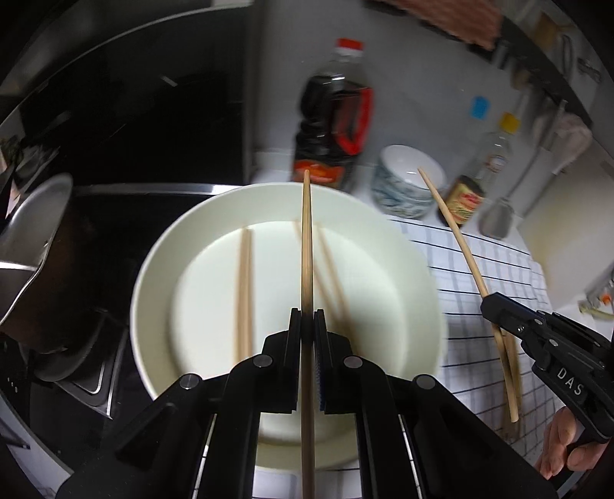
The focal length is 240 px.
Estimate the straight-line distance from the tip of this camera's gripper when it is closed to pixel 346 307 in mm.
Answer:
131

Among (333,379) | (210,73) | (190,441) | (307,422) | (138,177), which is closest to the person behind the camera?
(190,441)

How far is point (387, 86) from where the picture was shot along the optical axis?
0.950ft

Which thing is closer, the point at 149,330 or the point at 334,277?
the point at 149,330

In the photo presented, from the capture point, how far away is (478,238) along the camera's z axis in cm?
37.1

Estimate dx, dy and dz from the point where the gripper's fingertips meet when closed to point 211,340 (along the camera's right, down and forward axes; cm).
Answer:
(-9.4, 4.7, 7.9)

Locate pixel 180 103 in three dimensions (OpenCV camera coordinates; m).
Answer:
(-0.175, -0.214, 0.242)

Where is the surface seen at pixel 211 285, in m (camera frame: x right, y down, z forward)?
(-0.105, 0.031, 0.244)

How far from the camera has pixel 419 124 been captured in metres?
0.336

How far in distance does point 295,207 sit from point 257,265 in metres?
0.088

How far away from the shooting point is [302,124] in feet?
0.935

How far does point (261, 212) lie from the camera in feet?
0.952

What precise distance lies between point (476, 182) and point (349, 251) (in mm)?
281

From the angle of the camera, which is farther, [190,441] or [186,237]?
[186,237]

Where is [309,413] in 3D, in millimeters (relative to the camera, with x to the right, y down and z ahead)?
(1, 83, 106)

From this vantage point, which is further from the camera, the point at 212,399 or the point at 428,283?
the point at 428,283

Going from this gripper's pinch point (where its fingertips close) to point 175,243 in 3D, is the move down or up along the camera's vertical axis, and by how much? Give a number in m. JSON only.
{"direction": "up", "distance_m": 0.049}

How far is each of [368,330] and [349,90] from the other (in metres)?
0.280

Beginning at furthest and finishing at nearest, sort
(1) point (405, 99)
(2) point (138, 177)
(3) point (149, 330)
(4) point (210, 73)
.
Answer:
(2) point (138, 177), (1) point (405, 99), (4) point (210, 73), (3) point (149, 330)

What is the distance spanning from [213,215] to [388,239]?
0.206 meters

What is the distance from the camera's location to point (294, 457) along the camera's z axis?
13.1cm

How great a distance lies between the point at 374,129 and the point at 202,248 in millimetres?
338

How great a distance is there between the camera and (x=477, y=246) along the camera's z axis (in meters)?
0.366

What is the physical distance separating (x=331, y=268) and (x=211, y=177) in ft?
0.811

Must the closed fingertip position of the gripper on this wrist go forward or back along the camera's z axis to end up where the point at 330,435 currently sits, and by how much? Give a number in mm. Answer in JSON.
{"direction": "forward", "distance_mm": 40}

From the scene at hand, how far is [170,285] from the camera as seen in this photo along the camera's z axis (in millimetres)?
222

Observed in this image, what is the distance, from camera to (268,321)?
231 mm
